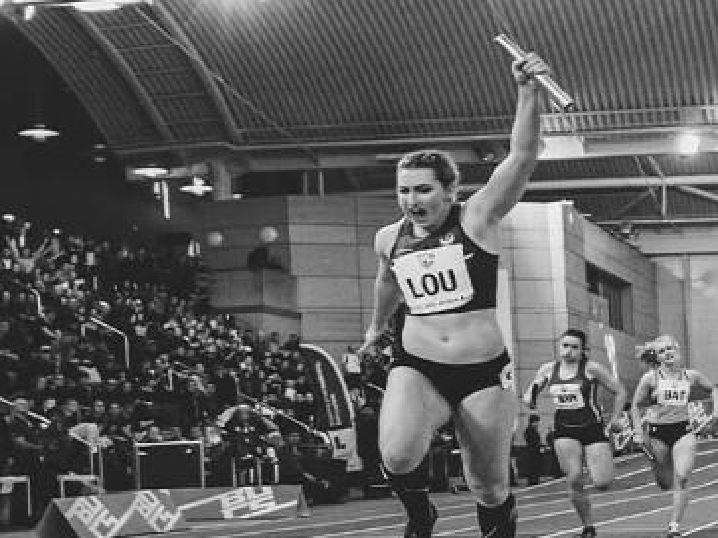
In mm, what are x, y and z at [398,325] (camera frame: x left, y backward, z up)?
(-855, -40295, -1221)

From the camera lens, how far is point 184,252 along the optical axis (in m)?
47.6

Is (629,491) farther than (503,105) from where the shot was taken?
No

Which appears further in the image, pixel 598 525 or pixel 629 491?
pixel 629 491

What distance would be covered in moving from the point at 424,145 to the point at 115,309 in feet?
40.4

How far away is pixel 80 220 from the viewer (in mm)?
45400

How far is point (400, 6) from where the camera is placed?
39.4m

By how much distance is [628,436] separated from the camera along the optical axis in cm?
4261

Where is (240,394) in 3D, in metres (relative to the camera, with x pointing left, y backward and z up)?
(2.37, -36.98, -2.50)

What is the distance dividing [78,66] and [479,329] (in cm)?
3588

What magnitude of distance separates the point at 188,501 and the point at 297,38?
18426mm

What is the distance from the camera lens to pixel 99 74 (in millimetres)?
43907

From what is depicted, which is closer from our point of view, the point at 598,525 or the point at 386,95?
the point at 598,525

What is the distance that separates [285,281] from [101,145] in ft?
19.2

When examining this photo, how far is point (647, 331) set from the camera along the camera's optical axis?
63.0 meters

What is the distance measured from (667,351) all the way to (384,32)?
80.5ft

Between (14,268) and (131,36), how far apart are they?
914 centimetres

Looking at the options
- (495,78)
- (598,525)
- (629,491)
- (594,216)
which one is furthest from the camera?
(594,216)

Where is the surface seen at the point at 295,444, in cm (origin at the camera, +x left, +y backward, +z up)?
(115, -3375, -318)

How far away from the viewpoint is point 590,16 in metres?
39.3

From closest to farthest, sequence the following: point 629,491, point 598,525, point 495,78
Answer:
point 598,525 → point 629,491 → point 495,78

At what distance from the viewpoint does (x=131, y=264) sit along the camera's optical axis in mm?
41505

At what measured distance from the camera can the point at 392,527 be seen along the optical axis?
21806 mm
